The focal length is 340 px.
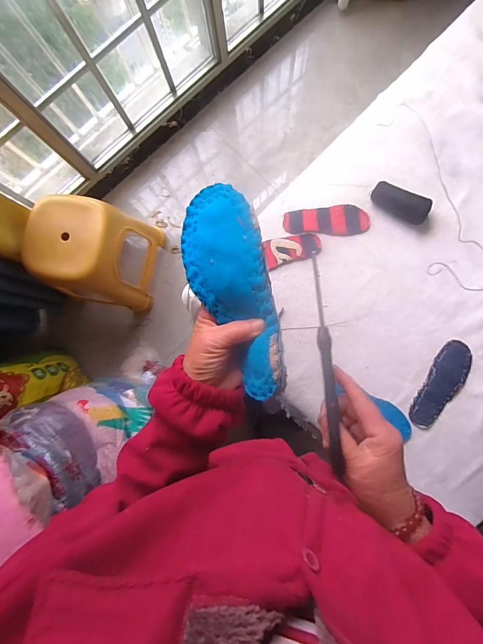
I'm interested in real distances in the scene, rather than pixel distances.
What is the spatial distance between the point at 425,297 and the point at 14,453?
100.1 cm

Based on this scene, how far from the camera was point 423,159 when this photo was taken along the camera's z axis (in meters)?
0.87

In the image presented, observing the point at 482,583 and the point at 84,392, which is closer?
the point at 482,583

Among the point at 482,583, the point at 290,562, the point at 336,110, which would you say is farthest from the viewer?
the point at 336,110

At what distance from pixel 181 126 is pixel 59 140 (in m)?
0.50

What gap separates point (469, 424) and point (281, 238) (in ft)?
2.11

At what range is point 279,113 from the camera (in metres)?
1.99

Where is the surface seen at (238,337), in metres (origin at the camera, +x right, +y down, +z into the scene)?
(-0.003, 0.013, 0.334)

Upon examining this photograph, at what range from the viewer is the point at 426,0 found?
1288 millimetres

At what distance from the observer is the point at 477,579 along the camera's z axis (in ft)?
0.98

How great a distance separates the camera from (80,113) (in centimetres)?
126.0

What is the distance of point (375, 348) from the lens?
0.85 m

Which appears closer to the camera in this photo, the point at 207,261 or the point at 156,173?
the point at 207,261

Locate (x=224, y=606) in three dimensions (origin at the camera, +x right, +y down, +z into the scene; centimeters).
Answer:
(-0.9, 15.6, 20.0)

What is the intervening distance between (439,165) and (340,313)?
19.16 inches

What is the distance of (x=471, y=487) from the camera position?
32.93 inches

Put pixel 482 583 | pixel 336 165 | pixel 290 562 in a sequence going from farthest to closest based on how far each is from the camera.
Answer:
1. pixel 336 165
2. pixel 482 583
3. pixel 290 562

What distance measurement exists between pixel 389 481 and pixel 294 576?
0.13 m

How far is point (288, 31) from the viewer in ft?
4.32

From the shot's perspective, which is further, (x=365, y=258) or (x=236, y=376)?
(x=365, y=258)

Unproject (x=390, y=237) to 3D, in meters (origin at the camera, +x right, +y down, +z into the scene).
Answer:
(0.389, -0.223, 0.858)

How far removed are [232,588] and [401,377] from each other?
2.486ft

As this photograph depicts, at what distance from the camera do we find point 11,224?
93.9 centimetres
